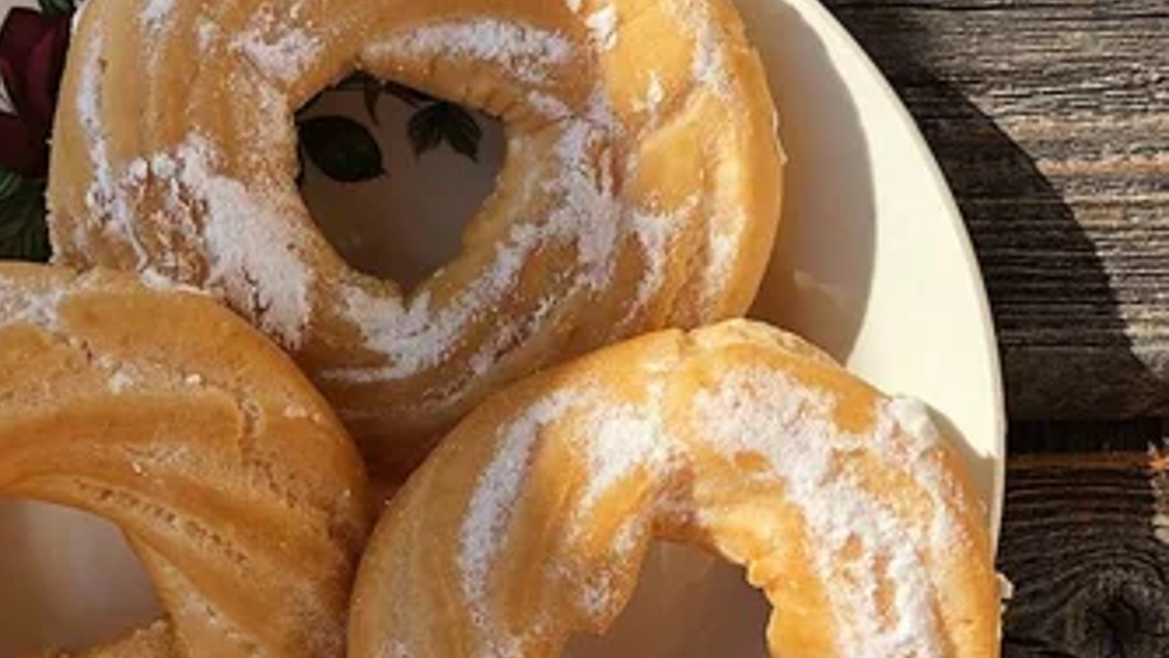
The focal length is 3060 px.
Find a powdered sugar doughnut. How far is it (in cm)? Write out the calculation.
Pixel: (449, 22)
Opposite edges: (78, 36), (778, 169)
Size in the image = sqrt((778 - 78)^2 + (169 - 36)^2) = 713 px
Physical size ≈ 10.9 cm
Depth = focal length * physical size / size in the image = 3060 * 10.9 / 713 = 46.8 cm
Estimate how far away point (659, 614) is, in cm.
50.2
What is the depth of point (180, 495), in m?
0.448
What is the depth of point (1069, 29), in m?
0.534
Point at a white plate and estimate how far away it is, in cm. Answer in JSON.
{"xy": [82, 579], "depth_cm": 50.9}
